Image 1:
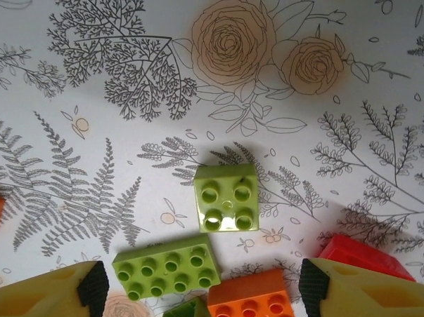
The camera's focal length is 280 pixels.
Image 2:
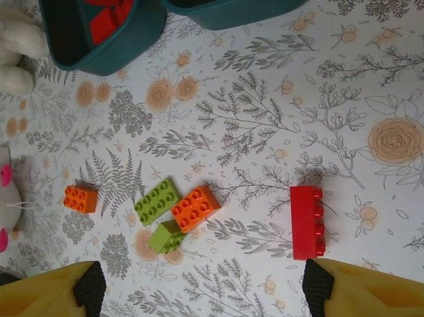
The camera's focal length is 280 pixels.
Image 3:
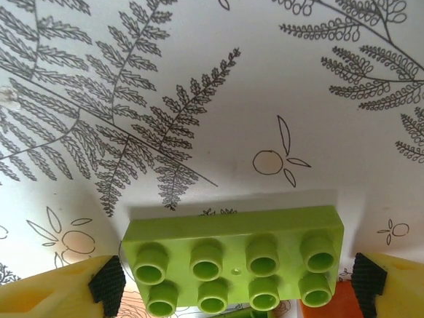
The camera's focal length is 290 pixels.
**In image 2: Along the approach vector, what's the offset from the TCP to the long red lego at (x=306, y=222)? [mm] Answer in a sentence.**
Along the tool axis, the long red lego at (x=306, y=222) sits beyond the tool tip by 121 mm.

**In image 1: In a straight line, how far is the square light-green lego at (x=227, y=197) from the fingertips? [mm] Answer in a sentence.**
The square light-green lego at (x=227, y=197) is located 52 mm from the end effector's fingertips.

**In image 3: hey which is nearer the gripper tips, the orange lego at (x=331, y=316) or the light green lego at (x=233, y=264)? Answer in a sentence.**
Of the light green lego at (x=233, y=264) and the orange lego at (x=331, y=316), the fingertips are closer to the light green lego.

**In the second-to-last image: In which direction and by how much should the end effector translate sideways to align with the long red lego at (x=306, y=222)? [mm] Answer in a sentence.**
To line the gripper up with the long red lego at (x=306, y=222), it needs to move 89 mm to the right.

